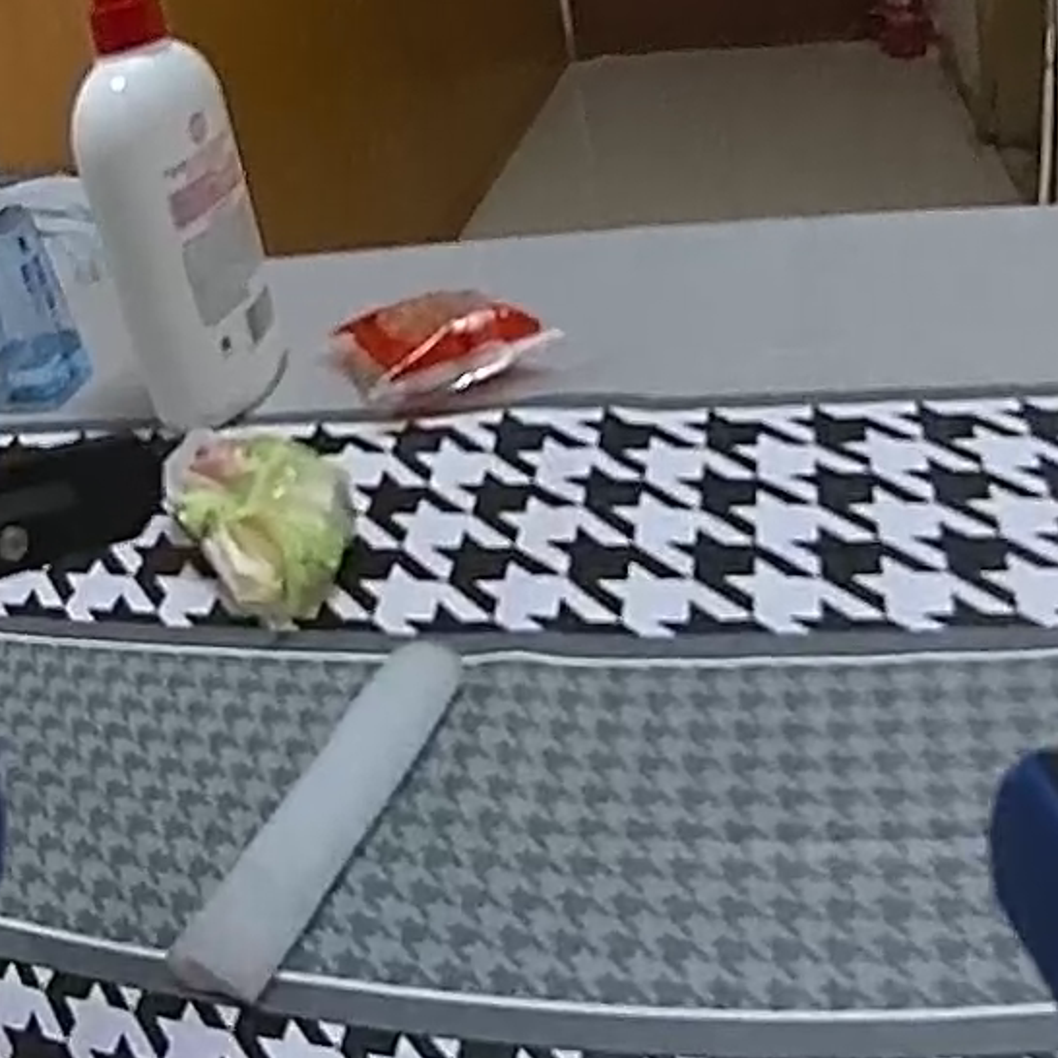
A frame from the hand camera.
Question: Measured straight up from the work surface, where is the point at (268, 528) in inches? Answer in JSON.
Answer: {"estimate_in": 0.9}

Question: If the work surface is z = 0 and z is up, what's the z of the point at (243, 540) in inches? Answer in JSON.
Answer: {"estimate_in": 0.8}

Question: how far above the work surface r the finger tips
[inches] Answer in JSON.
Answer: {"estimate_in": 4.6}

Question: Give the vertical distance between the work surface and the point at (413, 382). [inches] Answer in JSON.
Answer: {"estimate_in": 0.6}

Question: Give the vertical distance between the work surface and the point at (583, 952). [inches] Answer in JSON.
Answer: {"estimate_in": 0.0}

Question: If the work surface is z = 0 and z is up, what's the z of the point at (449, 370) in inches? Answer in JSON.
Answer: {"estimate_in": 0.6}

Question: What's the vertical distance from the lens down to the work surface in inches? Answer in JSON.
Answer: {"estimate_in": 8.4}

